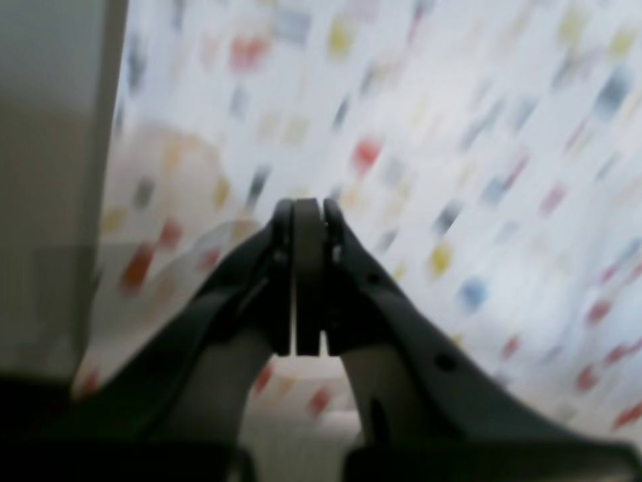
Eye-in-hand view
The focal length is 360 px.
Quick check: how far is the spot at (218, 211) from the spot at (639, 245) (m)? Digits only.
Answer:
0.194
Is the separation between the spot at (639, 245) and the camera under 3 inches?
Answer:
No
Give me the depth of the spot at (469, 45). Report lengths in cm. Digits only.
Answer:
15.8
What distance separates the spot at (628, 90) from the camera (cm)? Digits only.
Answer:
16.4
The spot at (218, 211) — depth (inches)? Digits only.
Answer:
6.2
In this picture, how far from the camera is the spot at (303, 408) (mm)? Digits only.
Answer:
165
